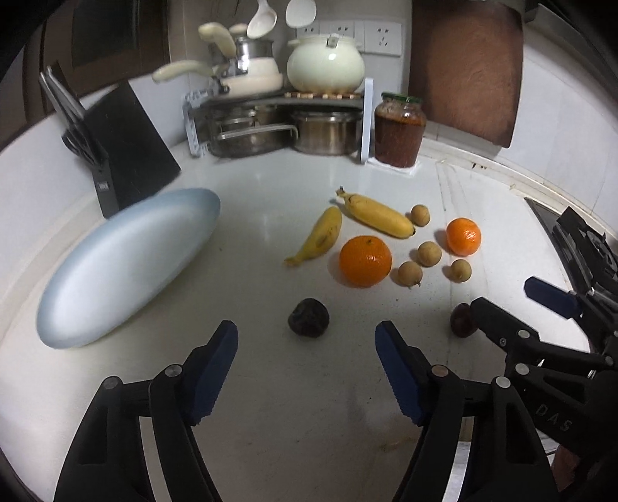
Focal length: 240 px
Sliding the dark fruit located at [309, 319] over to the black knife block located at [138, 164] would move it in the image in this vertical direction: up.
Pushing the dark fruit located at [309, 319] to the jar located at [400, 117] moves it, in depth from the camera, farther
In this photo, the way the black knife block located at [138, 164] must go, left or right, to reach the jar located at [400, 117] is right.
